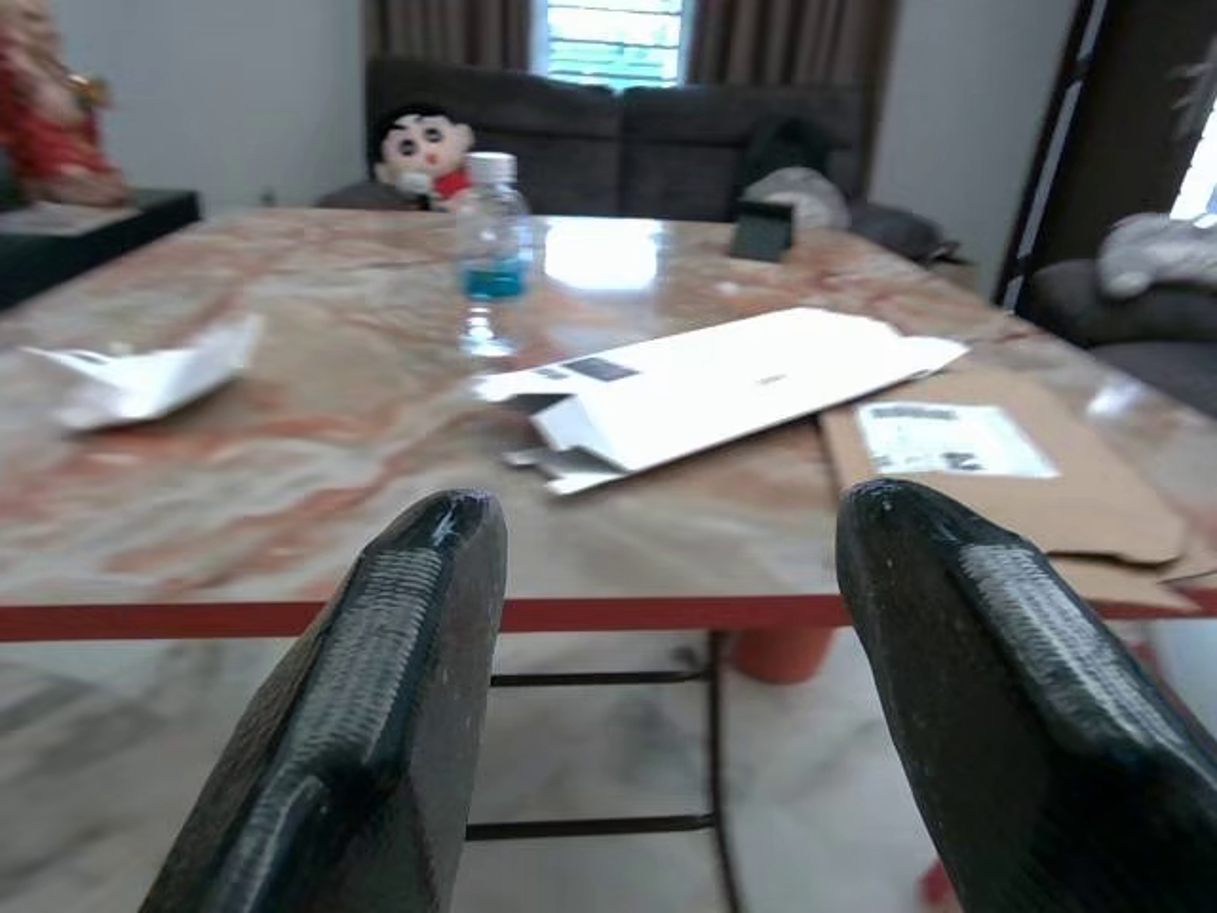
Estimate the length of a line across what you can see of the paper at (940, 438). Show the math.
Physical size ≈ 10.0 cm
Endpoints: (865, 436), (1032, 442)
Size in the image = √((1032 − 865)² + (442 − 436)²) = 167 px
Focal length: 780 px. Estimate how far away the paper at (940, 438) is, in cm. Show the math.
Distance from the camera = focal length × physical size ÷ size in the image = 780 × 10.0 ÷ 167 = 46.7 cm
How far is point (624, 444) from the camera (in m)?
0.400
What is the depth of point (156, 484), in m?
0.380
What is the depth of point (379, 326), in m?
0.611
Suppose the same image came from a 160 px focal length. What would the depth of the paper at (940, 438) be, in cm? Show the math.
Distance from the camera = focal length × physical size ÷ size in the image = 160 × 10.0 ÷ 167 = 9.6 cm
